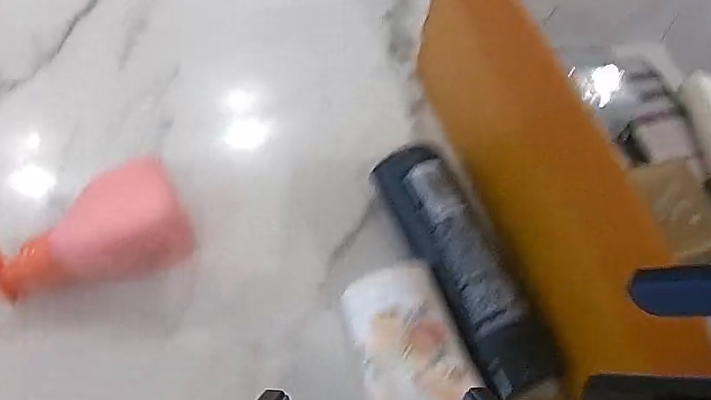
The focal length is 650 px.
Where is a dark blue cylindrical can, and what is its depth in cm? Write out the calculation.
Position in the image: (466, 271)
Edge pixels: (441, 293), (500, 260)
Span in pixels = √((500 - 441)² + (293 - 260)²) = 68 px
True span ≈ 3.2 cm
Depth = focal length × true span / span in pixels = 650 × 3.2 / 68 = 30.6 cm
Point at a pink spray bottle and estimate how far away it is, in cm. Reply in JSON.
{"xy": [99, 241], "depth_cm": 27.0}
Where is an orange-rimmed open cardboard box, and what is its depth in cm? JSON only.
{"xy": [535, 158], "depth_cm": 28.5}
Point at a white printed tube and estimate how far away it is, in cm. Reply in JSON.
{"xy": [414, 366], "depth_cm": 27.1}
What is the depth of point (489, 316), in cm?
29.0
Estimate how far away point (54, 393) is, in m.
0.270
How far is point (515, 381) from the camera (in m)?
0.280
